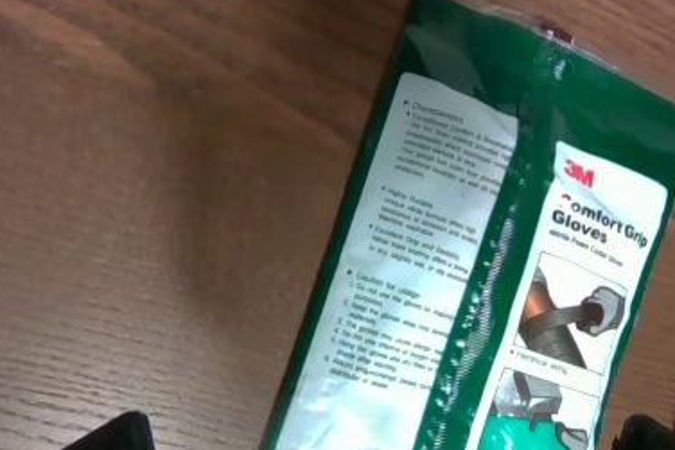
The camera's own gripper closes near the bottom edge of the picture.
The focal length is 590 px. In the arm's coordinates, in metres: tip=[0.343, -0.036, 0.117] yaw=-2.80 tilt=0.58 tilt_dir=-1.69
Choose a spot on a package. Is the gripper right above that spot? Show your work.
Package: pixel (429, 447)
Where the gripper would land: (280, 349)
Error right in the picture ≈ 0.055 m
Error up in the picture ≈ -0.037 m
Picture right, in the arm's axes = (cos(yaw), sin(yaw)) = (cos(-2.80), sin(-2.80)) = (-0.942, -0.335)
Picture up, in the arm's axes = (-sin(yaw), cos(yaw)) = (0.335, -0.942)
Move = error right × picture right + error up × picture up = 0.055 × (-0.942, -0.335) + (-0.037) × (0.335, -0.942) = (-0.064, 0.016) m
Goal = tip + move = (0.343, -0.036) + (-0.064, 0.016) = (0.279, -0.020) m
Distance to move = √((-0.064)² + 0.016²) = 0.066 m
Lined up (within 0.02 m)? 0.066 ≥ 0.02, so no
